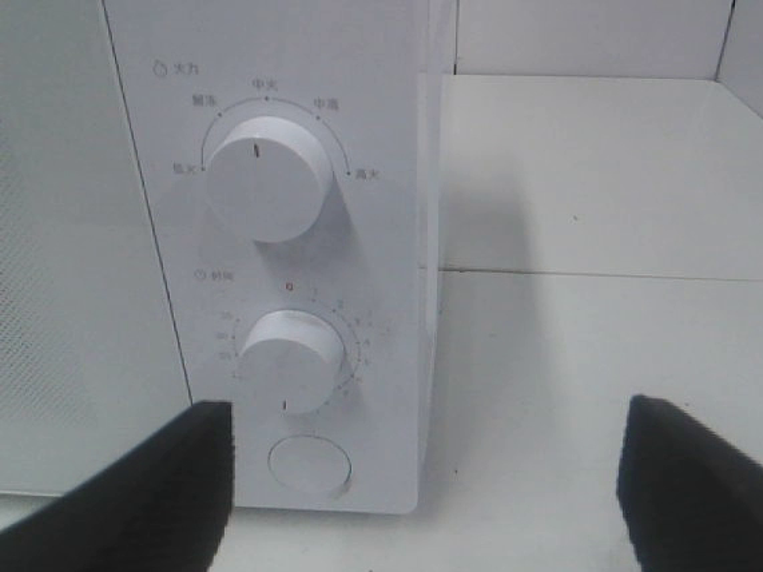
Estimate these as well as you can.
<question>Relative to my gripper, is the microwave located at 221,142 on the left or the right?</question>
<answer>left</answer>
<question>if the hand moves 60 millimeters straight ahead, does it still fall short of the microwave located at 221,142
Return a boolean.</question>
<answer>true</answer>
